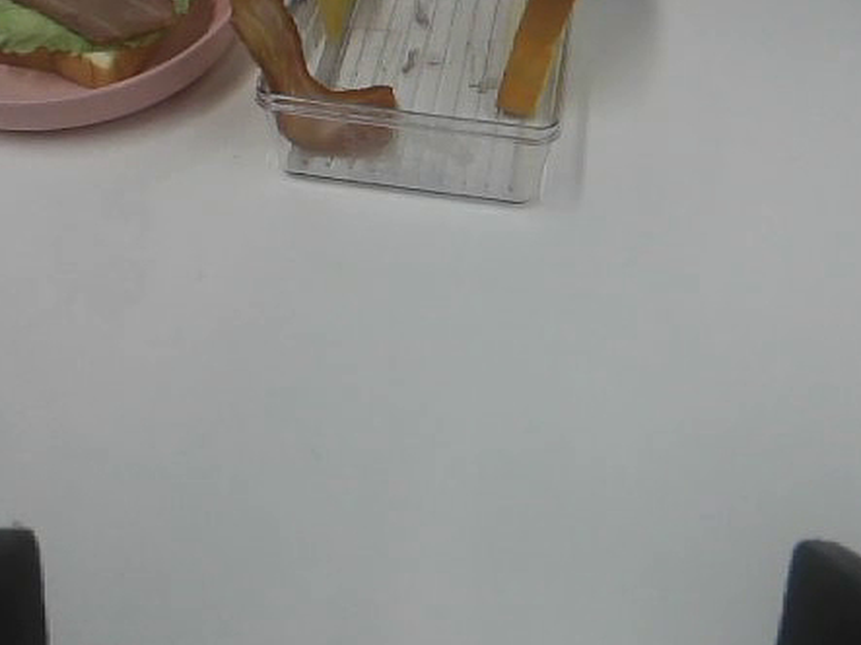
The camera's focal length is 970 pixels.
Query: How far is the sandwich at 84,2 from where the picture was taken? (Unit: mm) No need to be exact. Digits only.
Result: 474
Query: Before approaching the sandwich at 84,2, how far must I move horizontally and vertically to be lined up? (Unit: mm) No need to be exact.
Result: 154 to the left, then 61 up
